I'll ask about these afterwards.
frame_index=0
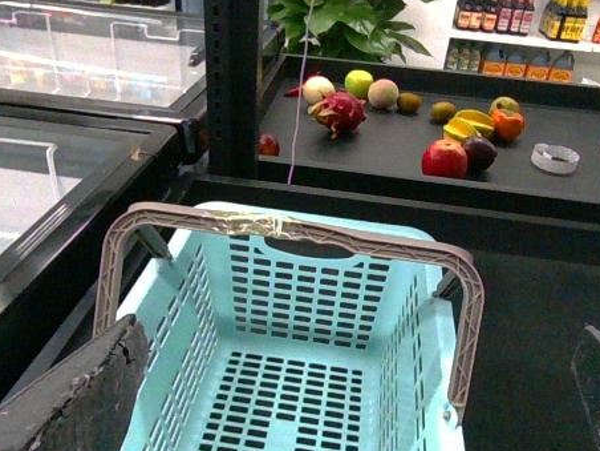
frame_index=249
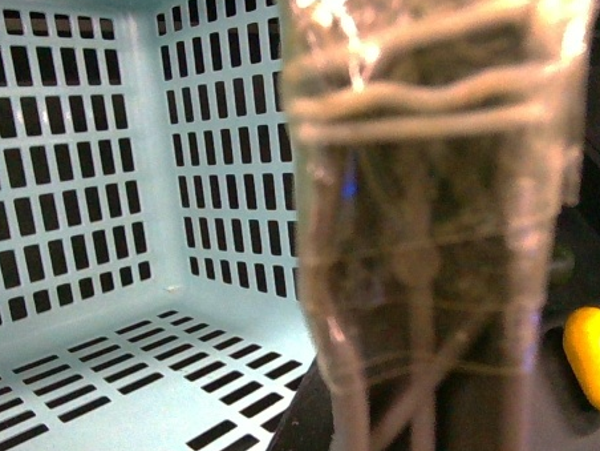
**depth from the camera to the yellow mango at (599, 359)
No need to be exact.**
Roughly 62 cm.

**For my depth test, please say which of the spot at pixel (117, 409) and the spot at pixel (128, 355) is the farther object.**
the spot at pixel (128, 355)

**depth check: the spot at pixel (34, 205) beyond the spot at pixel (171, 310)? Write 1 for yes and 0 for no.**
0

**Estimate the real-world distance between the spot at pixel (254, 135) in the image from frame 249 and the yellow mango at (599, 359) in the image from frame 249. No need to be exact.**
It comes to 54 cm.

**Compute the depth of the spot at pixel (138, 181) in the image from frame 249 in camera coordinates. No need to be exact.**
36 cm from the camera.

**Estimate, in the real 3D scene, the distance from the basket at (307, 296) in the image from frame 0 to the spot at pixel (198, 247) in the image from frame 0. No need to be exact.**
roughly 16 cm

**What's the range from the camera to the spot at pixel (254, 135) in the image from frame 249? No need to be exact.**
Close to 30 cm.

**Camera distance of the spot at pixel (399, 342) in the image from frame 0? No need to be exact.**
About 61 cm from the camera.

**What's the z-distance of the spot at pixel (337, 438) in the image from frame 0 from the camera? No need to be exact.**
60 cm, roughly.

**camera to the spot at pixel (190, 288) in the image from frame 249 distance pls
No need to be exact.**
37 cm, roughly.

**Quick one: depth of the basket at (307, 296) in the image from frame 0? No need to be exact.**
About 69 cm.

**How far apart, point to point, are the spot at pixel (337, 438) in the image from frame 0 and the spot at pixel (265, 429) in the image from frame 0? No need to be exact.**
approx 8 cm

